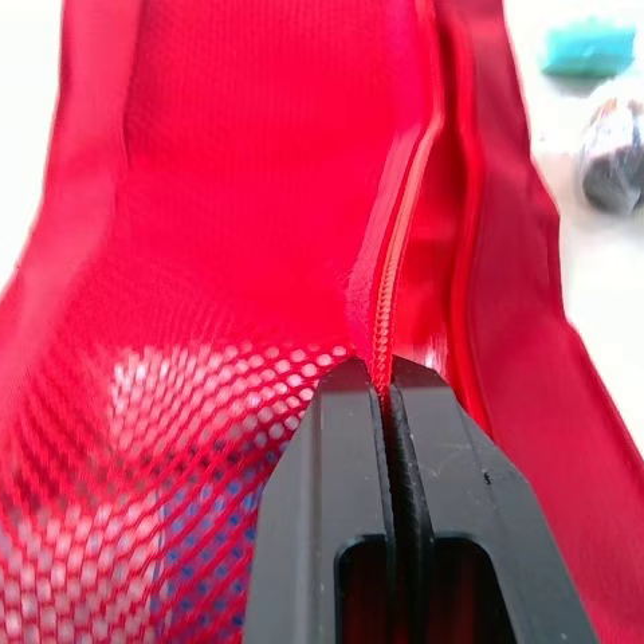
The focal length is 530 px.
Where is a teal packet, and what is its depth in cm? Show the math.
Pixel: (585, 47)
Opposite edges: (544, 46), (633, 49)
Apparent size = √((633 - 544)² + (49 - 46)²) = 89 px
Actual size ≈ 4.2 cm
Depth = focal length · actual size / apparent size = 530 · 4.2 / 89 = 25.0 cm
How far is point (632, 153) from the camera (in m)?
0.196
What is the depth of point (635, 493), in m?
0.137
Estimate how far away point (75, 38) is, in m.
0.172
